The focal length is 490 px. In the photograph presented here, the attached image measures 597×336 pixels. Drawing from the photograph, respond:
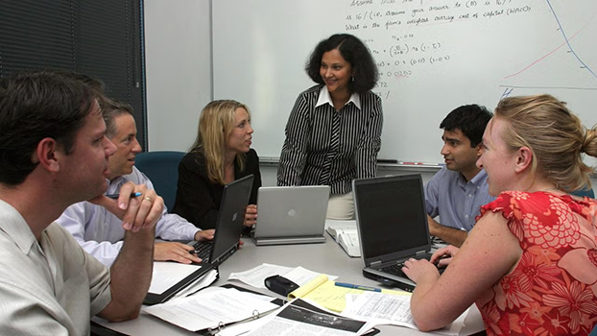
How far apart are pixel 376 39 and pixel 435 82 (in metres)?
0.47

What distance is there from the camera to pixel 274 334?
4.00ft

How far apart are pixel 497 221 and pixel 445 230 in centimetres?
94

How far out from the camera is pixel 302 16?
3328 millimetres

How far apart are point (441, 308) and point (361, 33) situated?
7.61 feet

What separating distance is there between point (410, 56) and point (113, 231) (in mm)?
2077

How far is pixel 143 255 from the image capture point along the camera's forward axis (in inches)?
53.3

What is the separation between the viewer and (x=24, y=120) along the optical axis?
96 centimetres

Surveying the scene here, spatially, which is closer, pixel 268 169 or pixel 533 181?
pixel 533 181

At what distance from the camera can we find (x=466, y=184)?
7.82 ft

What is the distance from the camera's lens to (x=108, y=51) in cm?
320

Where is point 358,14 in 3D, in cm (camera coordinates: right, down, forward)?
(39, -99, 318)

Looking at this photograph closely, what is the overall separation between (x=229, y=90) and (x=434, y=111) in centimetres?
147

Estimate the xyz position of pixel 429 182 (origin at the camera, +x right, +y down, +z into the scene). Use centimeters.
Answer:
(68, 8, 254)

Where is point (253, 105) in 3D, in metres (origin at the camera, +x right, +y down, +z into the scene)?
(-0.32, -0.46, 3.56)

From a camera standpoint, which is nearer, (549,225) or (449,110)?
(549,225)

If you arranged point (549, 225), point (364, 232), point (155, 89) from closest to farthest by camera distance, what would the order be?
point (549, 225) < point (364, 232) < point (155, 89)

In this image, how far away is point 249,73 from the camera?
11.6 ft

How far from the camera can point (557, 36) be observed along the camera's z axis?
2807 mm

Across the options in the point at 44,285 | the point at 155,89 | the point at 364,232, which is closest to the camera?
the point at 44,285

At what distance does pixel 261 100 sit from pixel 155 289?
223 cm

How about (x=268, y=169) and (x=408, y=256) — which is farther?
(x=268, y=169)

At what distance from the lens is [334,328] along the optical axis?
4.10ft
